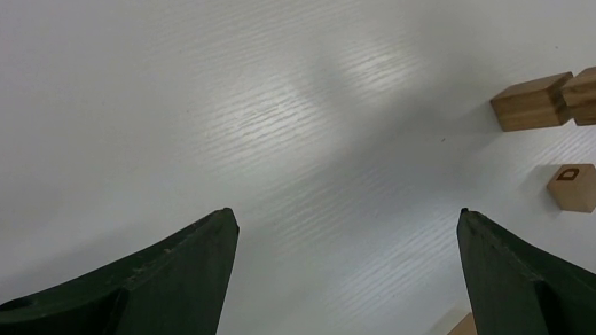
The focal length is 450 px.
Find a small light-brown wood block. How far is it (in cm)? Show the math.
Pixel: (579, 187)
Edges: (562, 166), (593, 210)
Apparent size = sqrt((593 - 562)^2 + (210 - 166)^2) = 54 px
True size: about 4.4 cm
Depth = focal length * true size / apparent size = 450 * 4.4 / 54 = 36.7 cm
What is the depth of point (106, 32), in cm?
24.6
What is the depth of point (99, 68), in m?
0.244
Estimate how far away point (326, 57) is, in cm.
30.1
